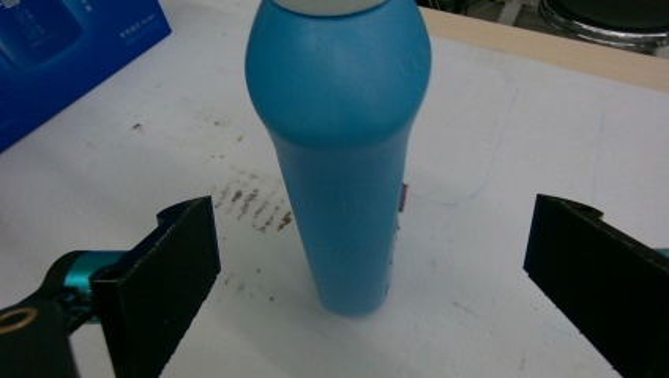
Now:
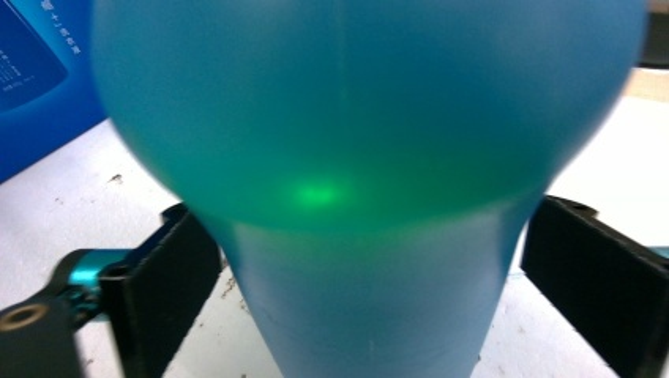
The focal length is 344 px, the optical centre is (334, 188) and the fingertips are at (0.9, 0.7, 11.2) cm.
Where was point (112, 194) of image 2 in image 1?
[136, 141]
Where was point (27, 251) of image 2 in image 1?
[74, 186]
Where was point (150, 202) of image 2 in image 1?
[170, 148]
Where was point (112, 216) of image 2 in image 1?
[139, 159]
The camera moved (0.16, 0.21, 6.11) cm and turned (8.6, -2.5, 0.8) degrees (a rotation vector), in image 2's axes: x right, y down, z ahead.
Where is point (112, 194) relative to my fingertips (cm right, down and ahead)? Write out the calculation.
In image 1: (136, 141)
Lens distortion: small
Without the rotation = (136, 141) rotated by (-8.6, 2.5, -0.8) degrees = (157, 196)
Disparity in x = 157 − 112 = 45 px
Pixels from centre = 157 − 334 = -177 px
Depth = (focal length × move right − pixels from centre × move ahead) / disparity = (344 × 0.16 − (-177) × 6.11) / 45 = (55.04 − (-1081.47)) / 45 = 1136.51 / 45 = 25.3 cm
Right of the camera = (x − centre x) × depth / focal length = (112 − 334) × 25.3 / 344 = -16.3 cm
Down from the camera = (y − centre y) × depth / focal length = (194 − 188) × 25.3 / 344 = 0.4 cm
From the fingertips = (right, down, depth) − fingertips = (-16.3, 0.4, 25.3) − (0.9, 0.7, 11.2) = (-17.2, -0.3, 14.1) cm
Would closing now pinch that exact spot? no
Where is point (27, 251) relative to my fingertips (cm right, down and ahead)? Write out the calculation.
In image 1: (74, 186)
Lens distortion: small
Without the rotation = (74, 186) rotated by (-8.6, 2.5, -0.8) degrees = (95, 241)
Disparity in x = 95 − 27 = 68 px
Pixels from centre = 95 − 334 = -239 px
Depth = (focal length × move right − pixels from centre × move ahead) / disparity = (344 × 0.16 − (-239) × 6.11) / 68 = (55.04 − (-1460.29)) / 68 = 1515.33 / 68 = 22.3 cm
Right of the camera ≈ -20.1 cm
Down from the camera ≈ 4.1 cm
From the fingertips = (right, down, depth) − fingertips = (-20.1, 4.1, 22.3) − (0.9, 0.7, 11.2) = (-21.0, 3.4, 11.1) cm
Would closing now pinch that exact spot? no
